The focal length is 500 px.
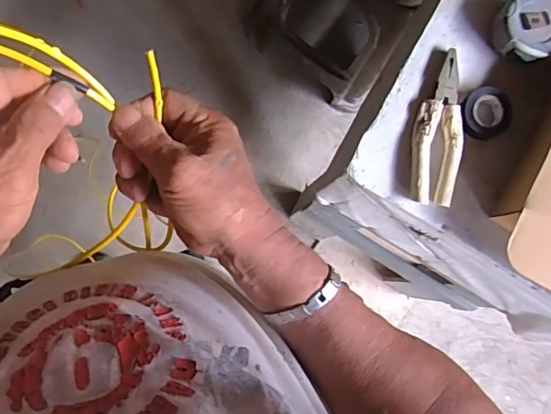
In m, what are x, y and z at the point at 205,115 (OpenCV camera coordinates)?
(-0.043, -0.056, 0.309)

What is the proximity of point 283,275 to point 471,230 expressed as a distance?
418 mm

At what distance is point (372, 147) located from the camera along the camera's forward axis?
644 millimetres

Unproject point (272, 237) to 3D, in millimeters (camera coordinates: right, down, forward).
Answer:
(-2, 18, 301)

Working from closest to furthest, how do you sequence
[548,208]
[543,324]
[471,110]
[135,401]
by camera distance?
[135,401]
[548,208]
[471,110]
[543,324]

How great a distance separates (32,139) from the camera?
0.825ft

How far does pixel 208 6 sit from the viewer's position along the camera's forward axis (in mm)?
1370

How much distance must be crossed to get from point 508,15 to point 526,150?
0.175 meters

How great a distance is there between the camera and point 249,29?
53.74 inches

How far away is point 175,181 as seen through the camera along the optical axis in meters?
0.278

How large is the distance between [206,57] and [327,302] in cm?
122.9

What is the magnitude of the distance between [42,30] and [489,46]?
1.140 m

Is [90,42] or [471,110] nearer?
[471,110]

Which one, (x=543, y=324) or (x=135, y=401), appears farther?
(x=543, y=324)

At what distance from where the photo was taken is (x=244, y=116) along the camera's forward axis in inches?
55.19

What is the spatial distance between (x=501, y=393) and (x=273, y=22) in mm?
1174

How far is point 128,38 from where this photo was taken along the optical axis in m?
1.386

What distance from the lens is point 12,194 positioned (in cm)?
24.3

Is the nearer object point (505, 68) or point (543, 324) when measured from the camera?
point (505, 68)

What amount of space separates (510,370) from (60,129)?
4.777 feet

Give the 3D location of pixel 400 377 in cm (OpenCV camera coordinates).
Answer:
(7.7, 10.6, 30.6)

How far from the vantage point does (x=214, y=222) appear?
0.289 meters

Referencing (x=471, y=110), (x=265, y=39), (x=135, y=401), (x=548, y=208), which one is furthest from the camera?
(x=265, y=39)
